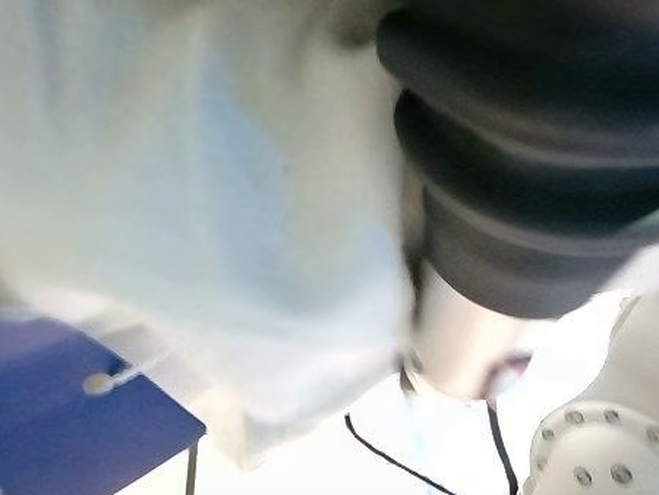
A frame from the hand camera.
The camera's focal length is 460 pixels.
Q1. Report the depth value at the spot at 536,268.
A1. It's roughly 93 mm from the lens.

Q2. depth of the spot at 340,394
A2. Close to 137 mm.

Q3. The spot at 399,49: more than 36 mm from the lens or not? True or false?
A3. True

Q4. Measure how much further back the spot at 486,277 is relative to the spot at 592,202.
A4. Close to 29 mm.

